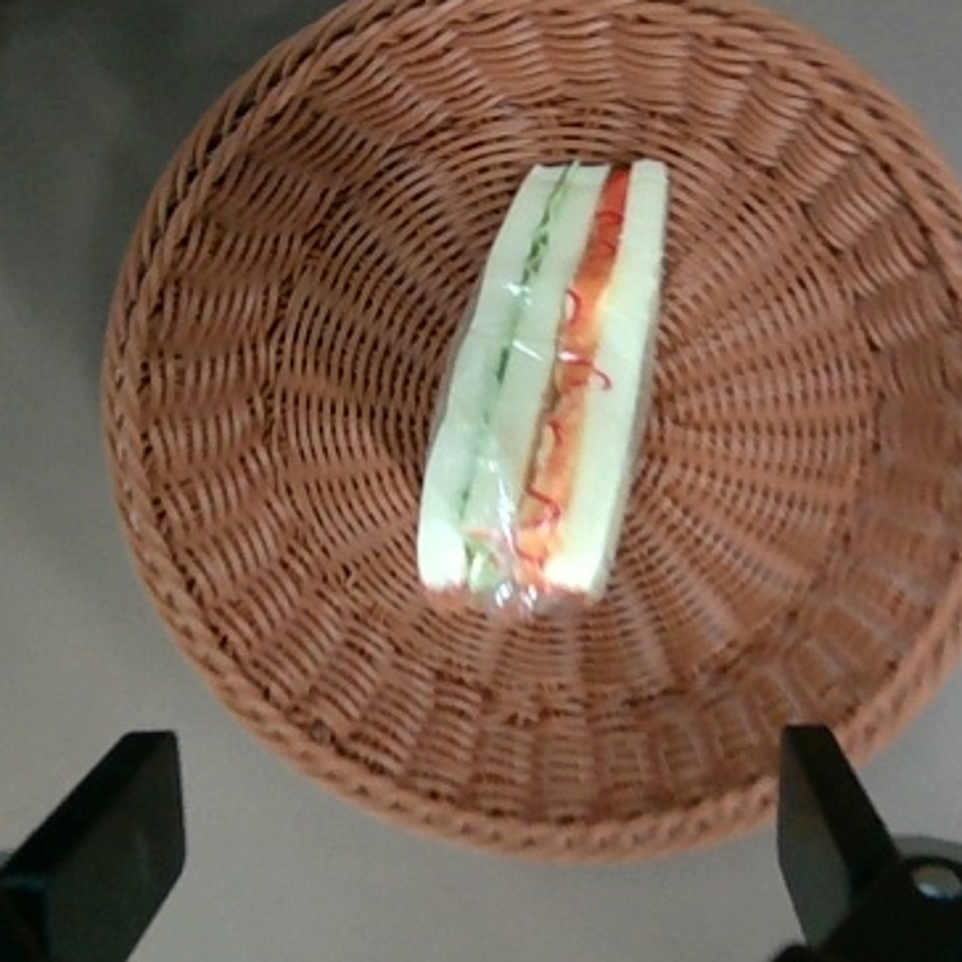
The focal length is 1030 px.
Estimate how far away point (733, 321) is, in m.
0.349
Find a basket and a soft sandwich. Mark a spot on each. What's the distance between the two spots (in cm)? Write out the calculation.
Basket: at (870, 556), depth ≈ 35.7 cm
Soft sandwich: at (545, 381), depth ≈ 27.9 cm
Offset across the image ≈ 12.3 cm
Depth offset = 35.7 - 27.9 = 7.8 cm
Straight-line distance = sqrt(offset across the image^2 + depth offset^2) = sqrt(12.3^2 + 7.8^2) = 14.6 cm
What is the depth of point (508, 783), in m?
0.365
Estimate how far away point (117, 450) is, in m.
0.336
